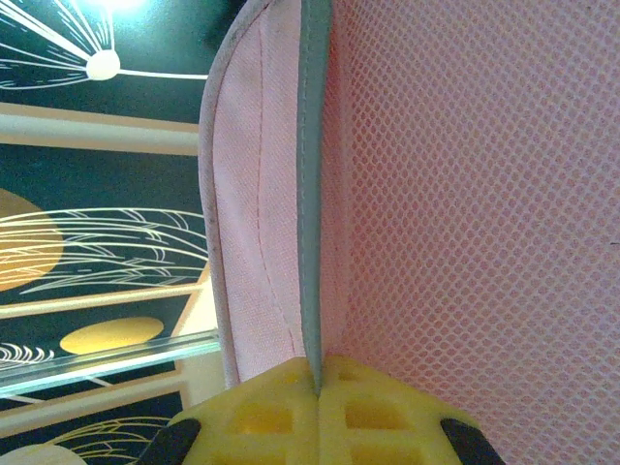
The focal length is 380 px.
From the viewpoint of this shot, is the spot at (473, 239) under 4cm away? (yes/no) Answer: No
What distance separates the spot at (89, 200) from the camera? Answer: About 40.3cm
The spot at (397, 120) or the spot at (90, 17), farther from camera? Answer: The spot at (90, 17)
How far is the spot at (150, 299) from where the picture was taken? Answer: About 65.2cm
